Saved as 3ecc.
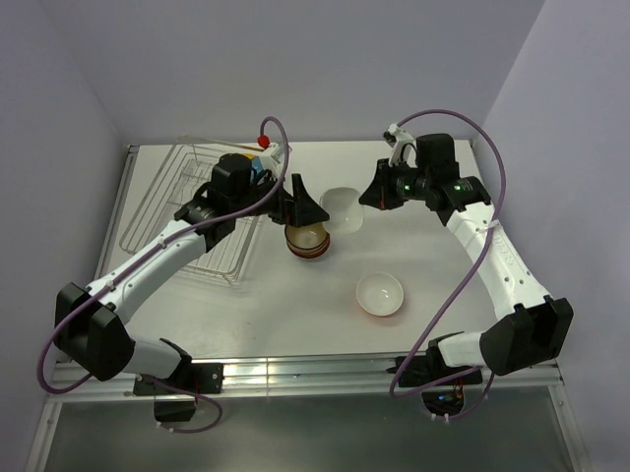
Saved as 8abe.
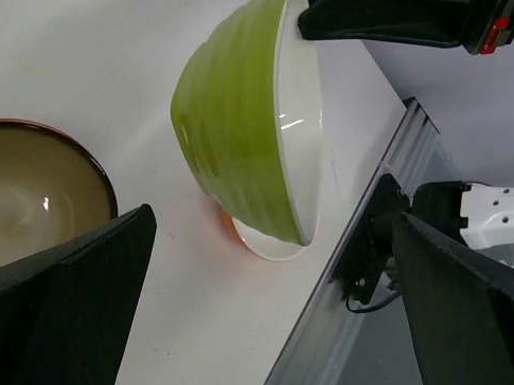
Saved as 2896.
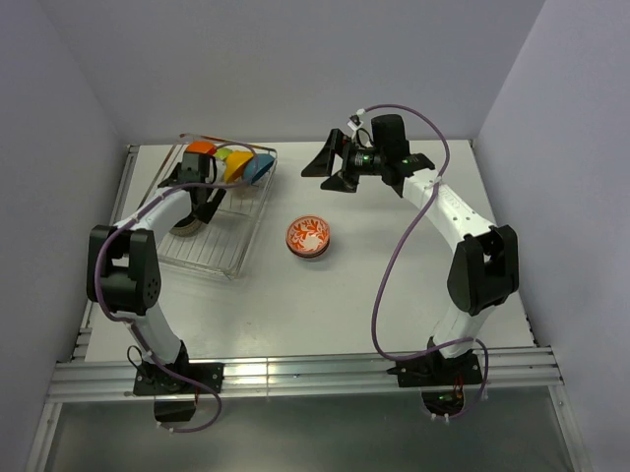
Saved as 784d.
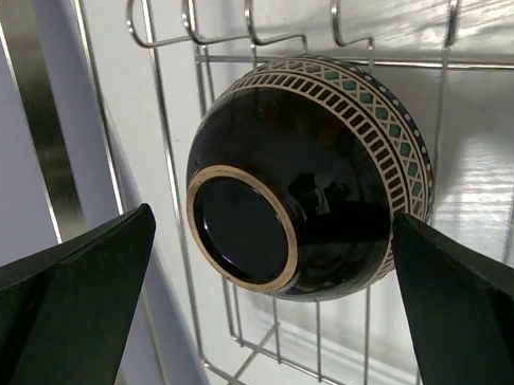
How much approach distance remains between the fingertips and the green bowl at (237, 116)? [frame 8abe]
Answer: 2.0 cm
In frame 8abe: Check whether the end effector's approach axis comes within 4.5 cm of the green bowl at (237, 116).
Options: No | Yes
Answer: Yes
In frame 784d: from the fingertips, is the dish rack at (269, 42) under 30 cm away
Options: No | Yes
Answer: Yes
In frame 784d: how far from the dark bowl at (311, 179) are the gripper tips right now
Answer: 2.1 cm
